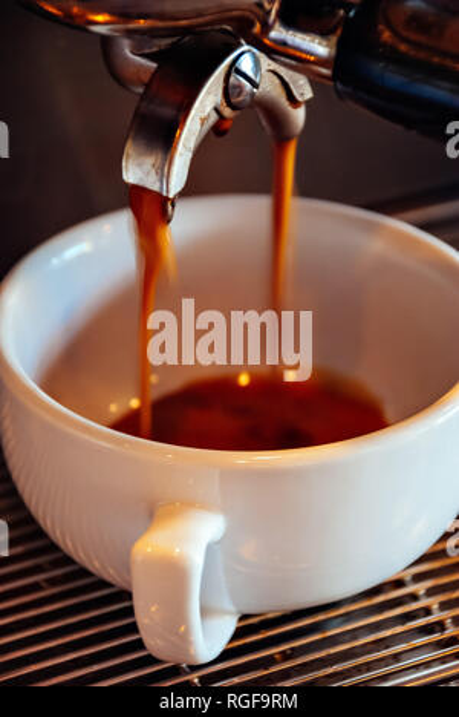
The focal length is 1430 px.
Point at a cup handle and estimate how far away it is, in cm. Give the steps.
Position in the image: (178, 587)
Edge pixels: (173, 504), (182, 662)
Apparent size = √((182 − 173)² + (662 − 504)²) = 158 px
Actual size ≈ 3.3 cm
Distance = focal length × actual size / apparent size = 1430 × 3.3 / 158 = 29.9 cm
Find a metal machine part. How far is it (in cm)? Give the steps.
Position in the image: (202, 103)
Edge pixels: (129, 137), (286, 68)
Apparent size = √((286 − 129)² + (137 − 68)²) = 171 px
Actual size ≈ 3.7 cm
Distance = focal length × actual size / apparent size = 1430 × 3.7 / 171 = 30.9 cm
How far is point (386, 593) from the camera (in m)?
0.341
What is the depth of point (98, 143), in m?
0.409
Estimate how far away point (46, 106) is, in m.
0.394
